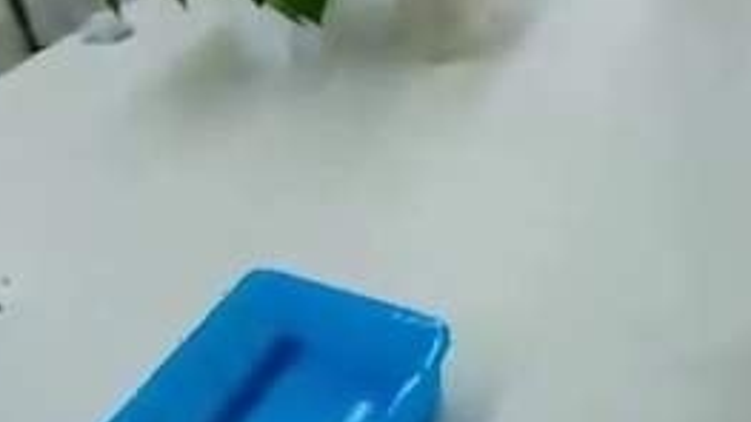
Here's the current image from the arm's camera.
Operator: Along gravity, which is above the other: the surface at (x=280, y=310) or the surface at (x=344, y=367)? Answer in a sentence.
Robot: Of the surface at (x=280, y=310) and the surface at (x=344, y=367), the surface at (x=280, y=310) is higher.
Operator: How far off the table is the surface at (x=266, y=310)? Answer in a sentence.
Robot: The surface at (x=266, y=310) is 3.3 cm above the table.
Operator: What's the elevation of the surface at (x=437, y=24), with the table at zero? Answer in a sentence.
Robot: The surface at (x=437, y=24) is 3.5 cm above the table.
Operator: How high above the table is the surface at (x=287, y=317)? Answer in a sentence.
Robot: The surface at (x=287, y=317) is 2.6 cm above the table.
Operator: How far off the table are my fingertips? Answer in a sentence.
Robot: The fingertips are 16.1 cm off the table.
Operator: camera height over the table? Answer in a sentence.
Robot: The lens's height over the table is 27.3 cm.
